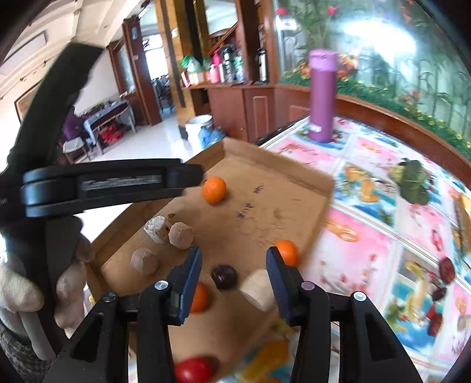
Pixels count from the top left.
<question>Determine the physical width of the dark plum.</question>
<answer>1.0 inches</answer>
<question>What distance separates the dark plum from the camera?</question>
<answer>6.2 inches</answer>
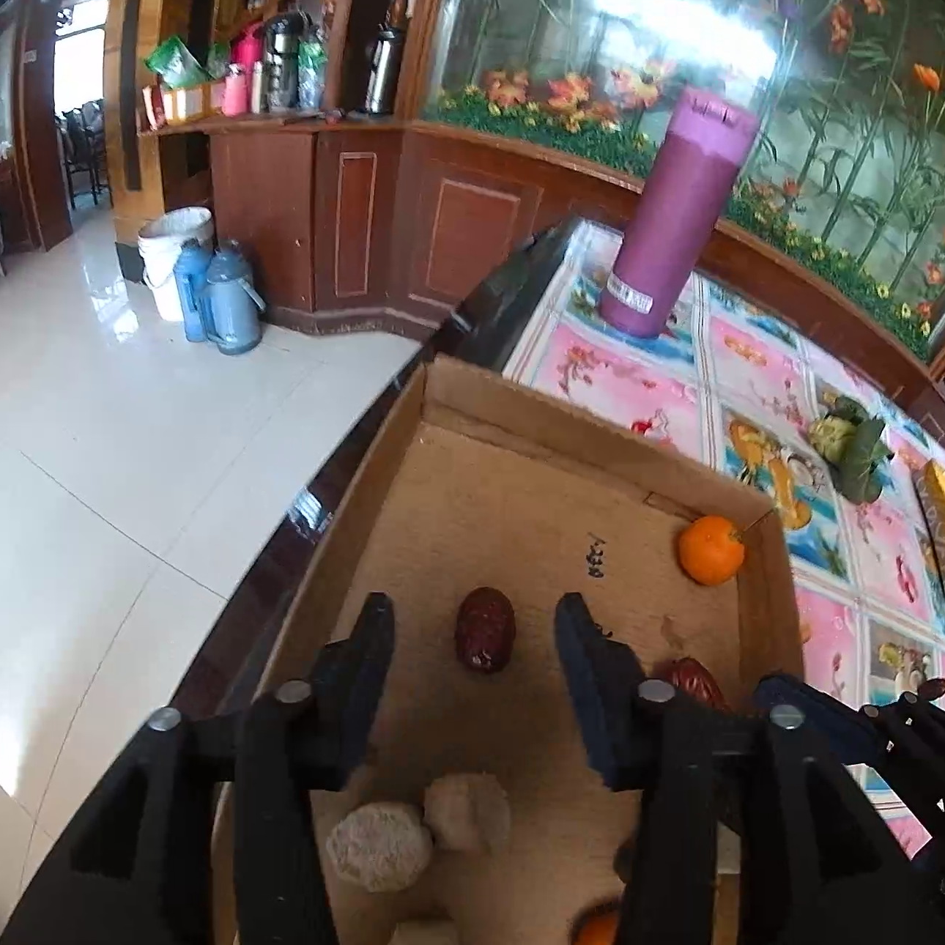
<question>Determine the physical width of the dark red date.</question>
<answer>0.9 inches</answer>
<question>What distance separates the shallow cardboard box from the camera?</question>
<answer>8.4 inches</answer>
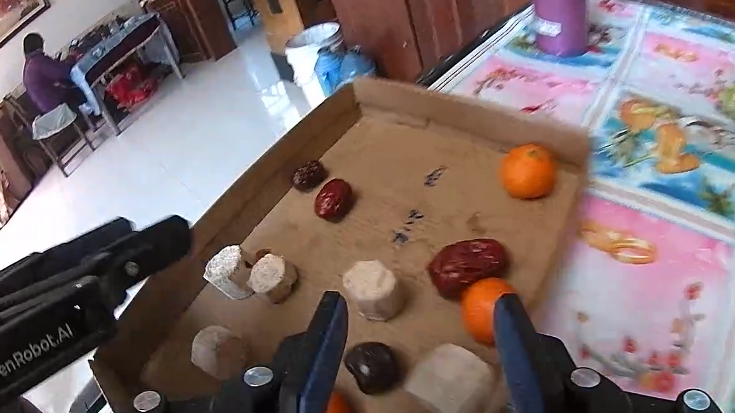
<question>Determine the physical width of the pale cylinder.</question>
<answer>0.9 inches</answer>
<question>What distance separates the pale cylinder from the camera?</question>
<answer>7.2 inches</answer>
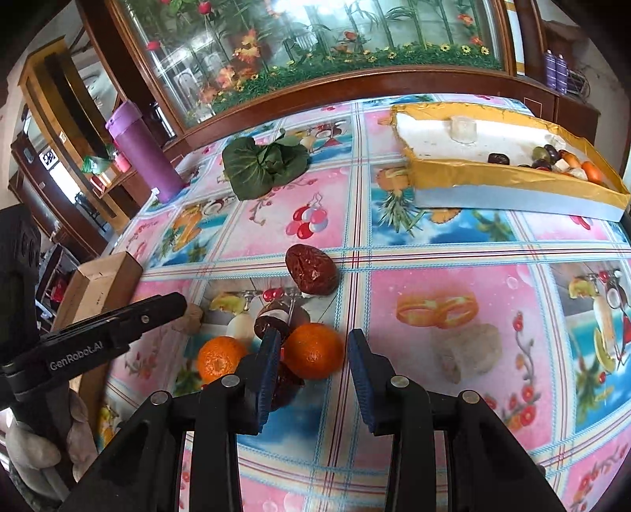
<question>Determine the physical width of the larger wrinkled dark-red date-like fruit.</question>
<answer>1.1 inches</answer>
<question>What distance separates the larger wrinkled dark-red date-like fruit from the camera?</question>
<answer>6.0 inches</answer>
